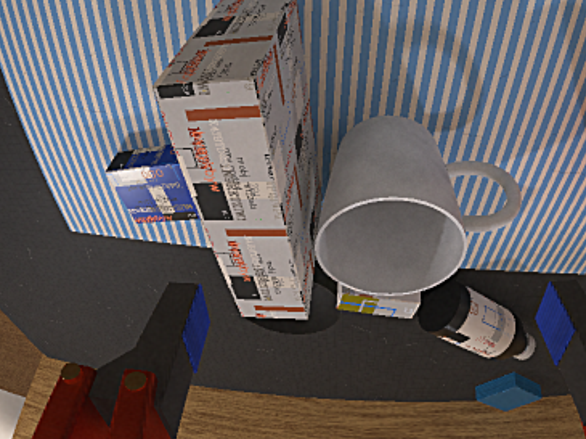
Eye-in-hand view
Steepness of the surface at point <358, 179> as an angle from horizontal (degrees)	86
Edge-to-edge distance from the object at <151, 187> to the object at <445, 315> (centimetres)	21.5
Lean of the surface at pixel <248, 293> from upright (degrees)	90
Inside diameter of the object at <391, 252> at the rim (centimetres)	8.6
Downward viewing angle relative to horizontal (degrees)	43
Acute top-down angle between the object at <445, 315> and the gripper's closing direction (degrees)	36
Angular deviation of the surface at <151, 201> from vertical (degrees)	90
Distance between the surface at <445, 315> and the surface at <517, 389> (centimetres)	28.3
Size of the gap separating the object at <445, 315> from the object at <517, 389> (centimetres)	12.4
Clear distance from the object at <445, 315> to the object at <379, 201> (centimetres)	10.7
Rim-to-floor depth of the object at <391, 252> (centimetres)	8.0
